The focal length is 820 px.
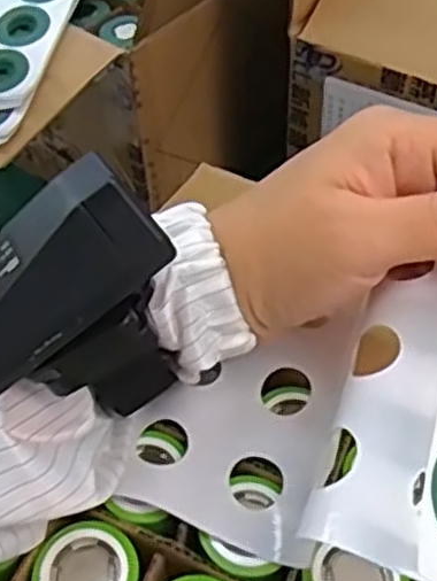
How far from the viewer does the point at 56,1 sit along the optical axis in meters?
0.453

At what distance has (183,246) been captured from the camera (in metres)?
0.250

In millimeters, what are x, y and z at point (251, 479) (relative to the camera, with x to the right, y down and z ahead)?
(11, 62, 283)

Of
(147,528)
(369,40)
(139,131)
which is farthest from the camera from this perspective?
(139,131)

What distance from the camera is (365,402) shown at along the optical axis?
23.4 cm

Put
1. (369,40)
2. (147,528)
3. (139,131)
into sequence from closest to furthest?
(147,528) < (369,40) < (139,131)

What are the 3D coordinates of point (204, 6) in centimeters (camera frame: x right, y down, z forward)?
(-0.8, -16.7, 47.1)

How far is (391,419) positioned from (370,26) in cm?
26.7

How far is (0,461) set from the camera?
22.2 centimetres

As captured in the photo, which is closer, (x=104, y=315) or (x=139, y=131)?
(x=104, y=315)

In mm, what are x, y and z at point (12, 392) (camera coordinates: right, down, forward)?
(-60, 29, 243)

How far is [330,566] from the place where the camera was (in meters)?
0.267

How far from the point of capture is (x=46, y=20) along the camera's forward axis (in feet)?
1.465

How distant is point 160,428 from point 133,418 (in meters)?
0.012

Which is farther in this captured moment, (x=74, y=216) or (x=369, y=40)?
(x=369, y=40)

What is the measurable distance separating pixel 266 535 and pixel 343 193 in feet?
0.378

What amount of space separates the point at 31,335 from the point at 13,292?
0.013 meters

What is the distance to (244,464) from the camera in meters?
0.285

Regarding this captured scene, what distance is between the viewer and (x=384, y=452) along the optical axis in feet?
0.733

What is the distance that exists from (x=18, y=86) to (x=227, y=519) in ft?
0.845

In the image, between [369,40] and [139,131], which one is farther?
[139,131]

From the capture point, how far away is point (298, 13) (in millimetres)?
438

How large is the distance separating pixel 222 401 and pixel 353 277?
0.085 metres
